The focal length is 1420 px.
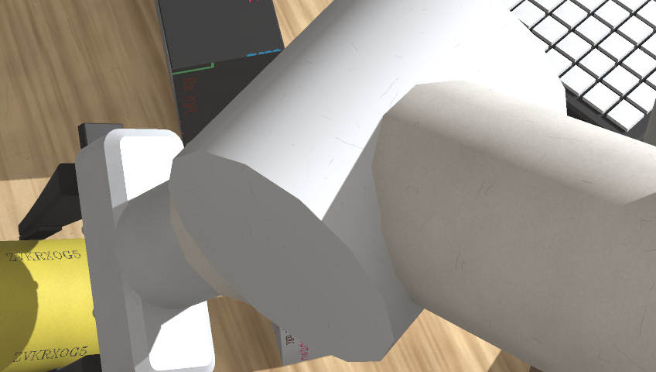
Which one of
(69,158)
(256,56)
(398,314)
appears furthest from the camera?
(69,158)

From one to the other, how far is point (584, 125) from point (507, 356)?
1.389 feet

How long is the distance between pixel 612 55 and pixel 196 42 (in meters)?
0.268

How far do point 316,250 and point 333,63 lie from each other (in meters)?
0.056

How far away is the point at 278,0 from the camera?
939 mm

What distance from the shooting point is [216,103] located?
818 millimetres

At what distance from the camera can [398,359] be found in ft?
2.592

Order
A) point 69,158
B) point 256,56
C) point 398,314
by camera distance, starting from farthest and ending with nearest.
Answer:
1. point 69,158
2. point 256,56
3. point 398,314

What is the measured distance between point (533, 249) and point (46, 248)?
32.5cm

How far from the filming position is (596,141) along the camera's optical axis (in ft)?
1.217

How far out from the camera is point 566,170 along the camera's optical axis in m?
0.362

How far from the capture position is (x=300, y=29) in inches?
36.40

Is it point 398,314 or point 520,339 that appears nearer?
point 520,339

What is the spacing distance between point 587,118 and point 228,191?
48.7 centimetres

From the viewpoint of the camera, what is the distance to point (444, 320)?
31.64 inches

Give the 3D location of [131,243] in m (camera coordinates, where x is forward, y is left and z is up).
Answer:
(0.526, 0.073, -0.021)

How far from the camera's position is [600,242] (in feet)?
1.126

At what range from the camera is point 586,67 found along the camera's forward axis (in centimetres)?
88.3

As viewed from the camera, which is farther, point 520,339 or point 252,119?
point 252,119

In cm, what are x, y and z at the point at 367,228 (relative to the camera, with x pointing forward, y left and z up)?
(39.7, -1.1, -1.2)

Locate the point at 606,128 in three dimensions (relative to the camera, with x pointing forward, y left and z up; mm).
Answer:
(860, -169, 35)

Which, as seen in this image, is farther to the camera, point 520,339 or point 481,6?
point 481,6

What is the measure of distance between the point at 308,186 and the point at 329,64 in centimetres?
4.5
